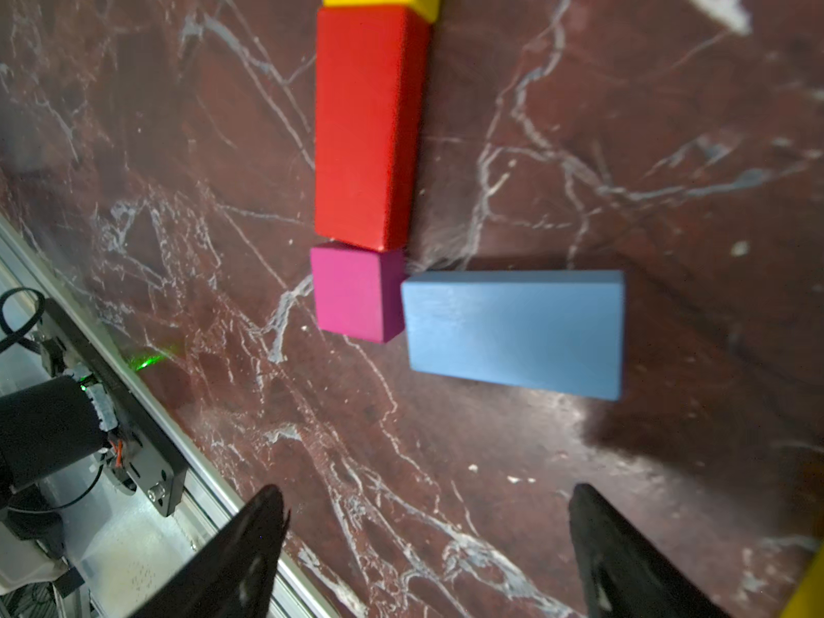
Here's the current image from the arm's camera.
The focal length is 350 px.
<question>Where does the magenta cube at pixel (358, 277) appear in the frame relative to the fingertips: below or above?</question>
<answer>Above.</answer>
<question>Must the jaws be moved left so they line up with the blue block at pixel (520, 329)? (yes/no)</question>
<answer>No.</answer>
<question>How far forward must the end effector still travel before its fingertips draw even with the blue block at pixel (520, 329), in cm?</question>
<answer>2cm.</answer>
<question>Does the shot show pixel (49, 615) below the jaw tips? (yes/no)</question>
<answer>Yes.</answer>
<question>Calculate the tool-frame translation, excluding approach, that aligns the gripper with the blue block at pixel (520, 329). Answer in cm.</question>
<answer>Right: 3cm, up: 4cm.</answer>
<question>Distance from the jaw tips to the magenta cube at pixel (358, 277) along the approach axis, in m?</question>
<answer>0.04m.</answer>
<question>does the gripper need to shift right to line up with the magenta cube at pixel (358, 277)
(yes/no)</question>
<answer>No.</answer>
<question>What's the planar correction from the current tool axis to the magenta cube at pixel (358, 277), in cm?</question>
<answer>Left: 2cm, up: 4cm.</answer>
